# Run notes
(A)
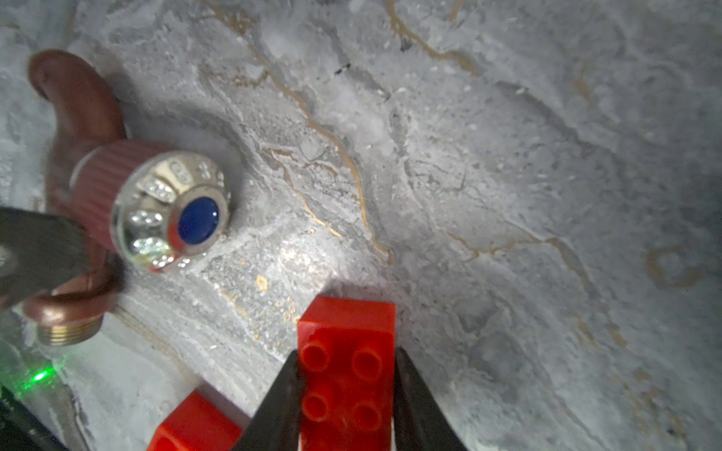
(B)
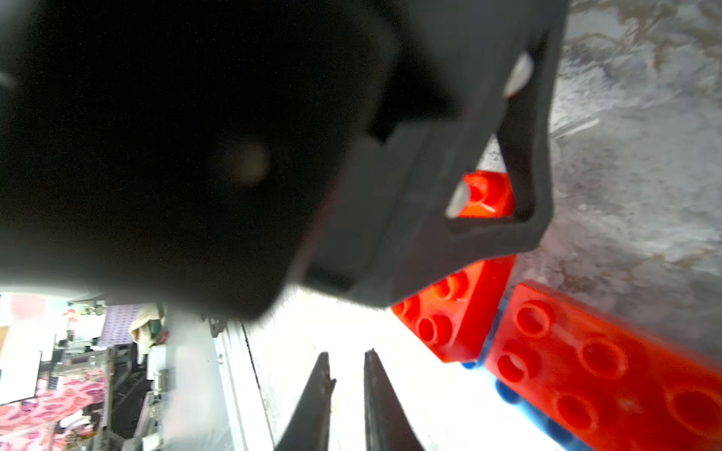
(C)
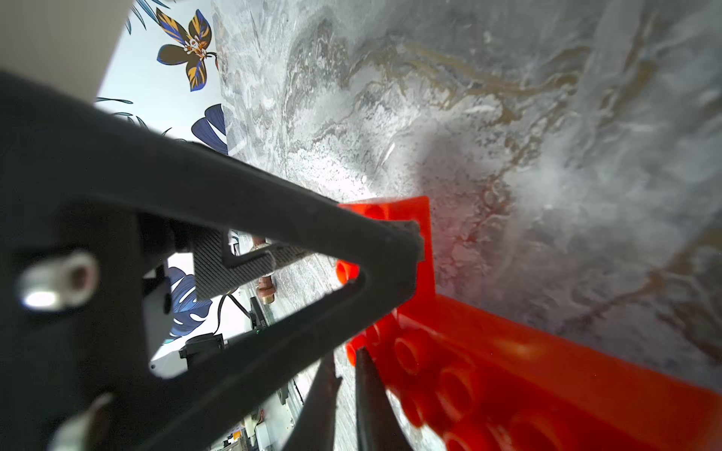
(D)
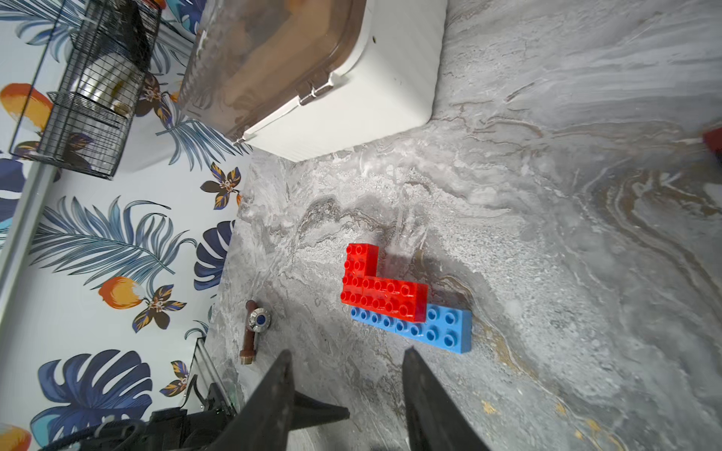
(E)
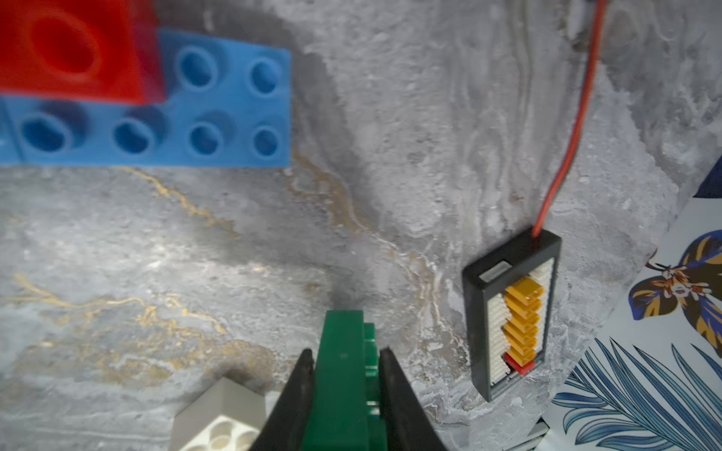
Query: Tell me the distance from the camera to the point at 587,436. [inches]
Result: 14.9 inches.
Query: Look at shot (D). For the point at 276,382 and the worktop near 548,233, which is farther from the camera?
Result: The worktop near 548,233.
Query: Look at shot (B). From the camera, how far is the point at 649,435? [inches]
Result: 2.7 inches.
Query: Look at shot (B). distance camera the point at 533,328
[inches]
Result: 3.3 inches.
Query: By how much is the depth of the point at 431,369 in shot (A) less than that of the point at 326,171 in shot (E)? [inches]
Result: 0.9 inches.
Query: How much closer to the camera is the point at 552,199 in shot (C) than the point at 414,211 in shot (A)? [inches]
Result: 0.8 inches.
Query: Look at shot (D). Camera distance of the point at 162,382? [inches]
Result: 26.9 inches.
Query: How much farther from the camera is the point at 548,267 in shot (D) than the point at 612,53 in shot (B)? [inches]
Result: 3.6 inches.
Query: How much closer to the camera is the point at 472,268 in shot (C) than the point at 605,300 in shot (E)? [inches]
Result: 9.0 inches.
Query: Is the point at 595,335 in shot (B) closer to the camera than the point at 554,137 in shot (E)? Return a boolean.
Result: True
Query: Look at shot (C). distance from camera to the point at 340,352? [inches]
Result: 7.5 inches.
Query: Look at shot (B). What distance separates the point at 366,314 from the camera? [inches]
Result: 6.8 inches.
